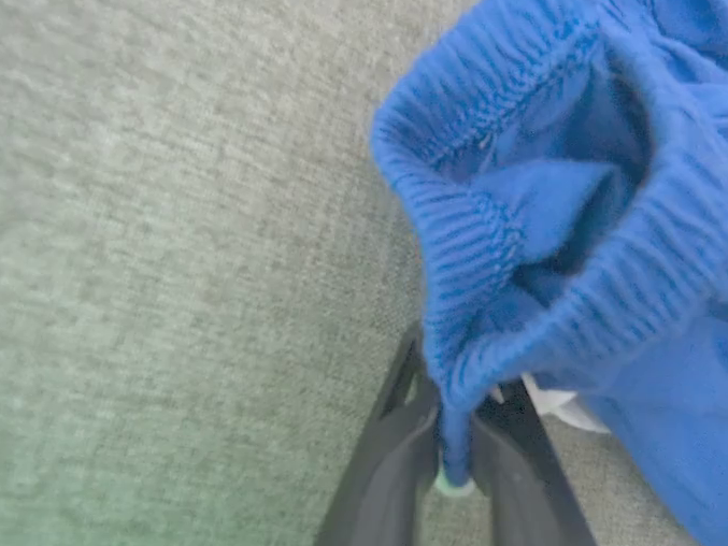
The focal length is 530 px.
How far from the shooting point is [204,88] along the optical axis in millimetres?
92

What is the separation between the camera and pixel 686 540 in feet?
0.424

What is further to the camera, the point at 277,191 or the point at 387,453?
the point at 277,191

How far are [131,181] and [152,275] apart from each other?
0.047 ft

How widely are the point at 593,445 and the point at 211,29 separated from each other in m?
0.117

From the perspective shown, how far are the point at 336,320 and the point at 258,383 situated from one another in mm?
16

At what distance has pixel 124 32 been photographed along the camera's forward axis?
8.8cm

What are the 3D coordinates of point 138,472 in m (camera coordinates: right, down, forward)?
(-0.033, 0.029, 0.087)

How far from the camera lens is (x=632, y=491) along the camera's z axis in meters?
0.123

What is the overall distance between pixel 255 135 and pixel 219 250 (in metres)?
0.020

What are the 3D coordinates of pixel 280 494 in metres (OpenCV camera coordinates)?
(-0.014, 0.037, 0.094)

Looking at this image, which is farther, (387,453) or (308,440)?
(308,440)

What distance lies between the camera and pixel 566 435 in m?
0.117

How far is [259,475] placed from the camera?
0.093 meters

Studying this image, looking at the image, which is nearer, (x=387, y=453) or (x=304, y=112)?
(x=387, y=453)

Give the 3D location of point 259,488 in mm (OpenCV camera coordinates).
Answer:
(-17, 35, 93)

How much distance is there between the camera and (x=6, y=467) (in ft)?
0.264

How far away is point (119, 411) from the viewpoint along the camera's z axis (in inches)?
3.37

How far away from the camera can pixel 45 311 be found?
3.24 inches

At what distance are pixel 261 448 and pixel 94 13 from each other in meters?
0.072

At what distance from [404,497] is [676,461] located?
0.287ft
